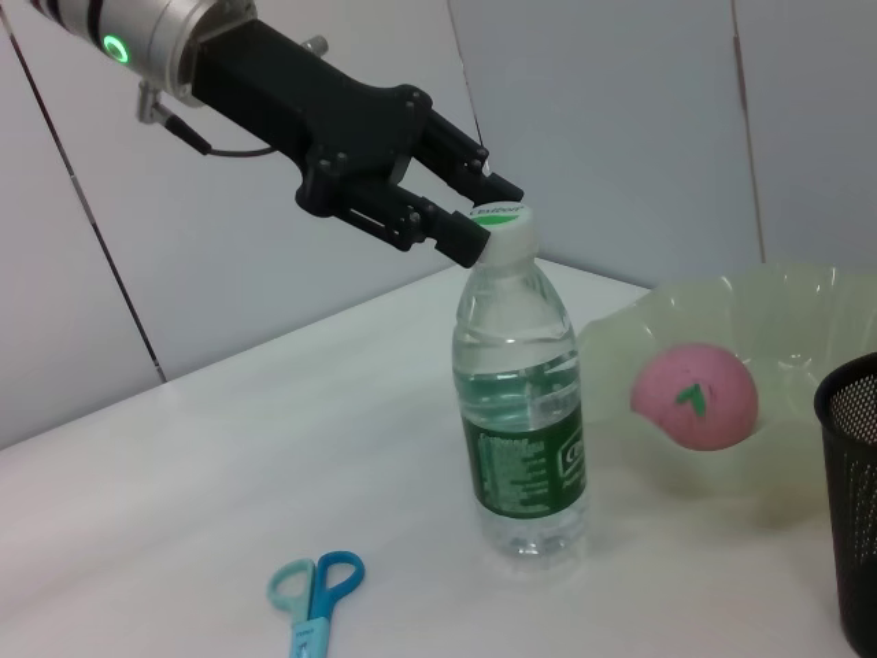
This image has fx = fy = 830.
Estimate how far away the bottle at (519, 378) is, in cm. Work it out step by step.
Actual span ≈ 5.8 cm
Opposite edges: (456, 384), (579, 374)
Apparent span = √((579 - 456)² + (384 - 374)²) = 123 px
Depth = focal length × actual span / apparent span = 830 × 5.8 / 123 = 39.1 cm
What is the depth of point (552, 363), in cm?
37.4
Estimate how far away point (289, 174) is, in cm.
83.6
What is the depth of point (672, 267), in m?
0.691
